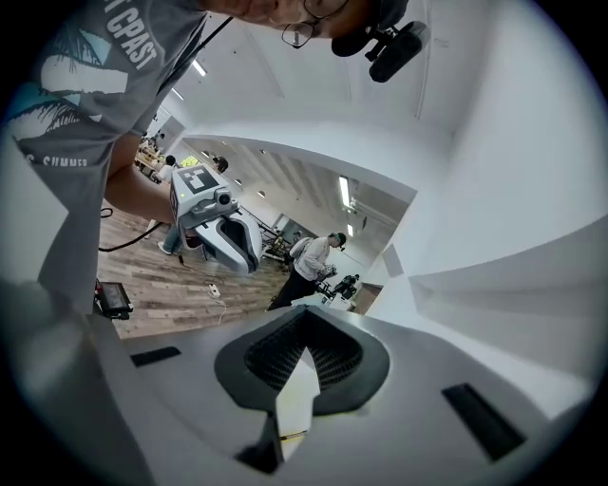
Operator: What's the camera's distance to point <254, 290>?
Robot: Estimated at 97.9 inches.
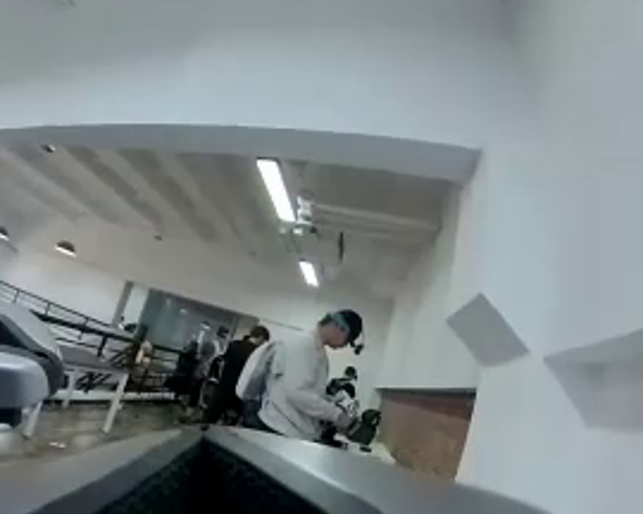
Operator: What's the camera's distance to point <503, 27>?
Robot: Estimated at 52.5 inches.
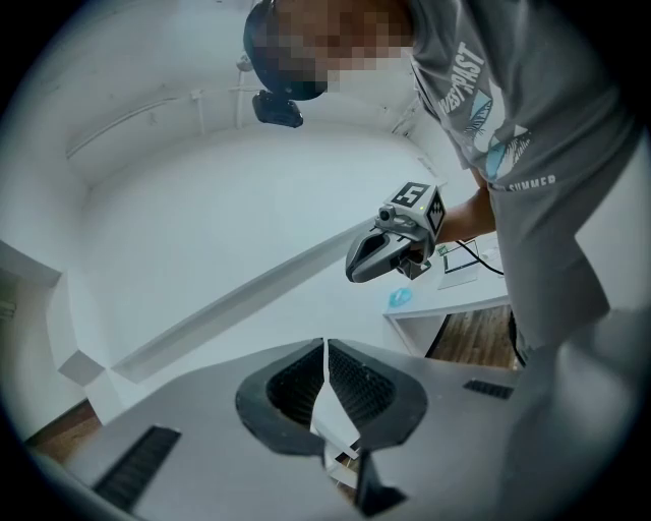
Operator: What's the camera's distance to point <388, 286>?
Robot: Estimated at 47.2 inches.
